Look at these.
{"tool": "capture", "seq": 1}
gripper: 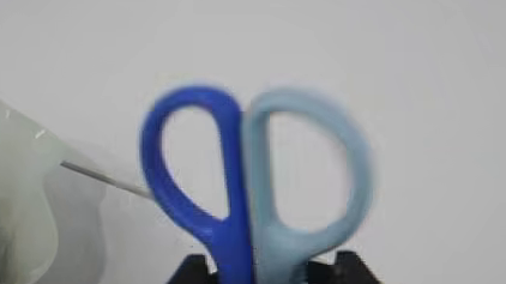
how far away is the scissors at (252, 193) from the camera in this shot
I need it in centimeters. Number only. 10.7
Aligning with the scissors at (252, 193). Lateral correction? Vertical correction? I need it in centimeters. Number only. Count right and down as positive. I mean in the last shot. -0.3, -2.1
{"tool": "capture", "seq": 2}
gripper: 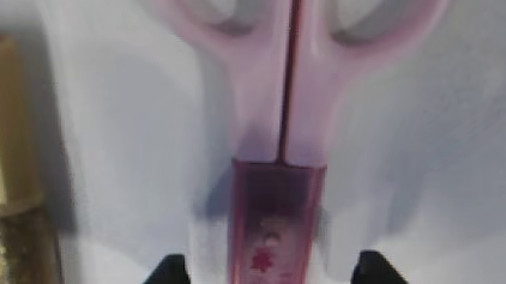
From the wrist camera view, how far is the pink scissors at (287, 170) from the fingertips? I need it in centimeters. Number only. 2.2
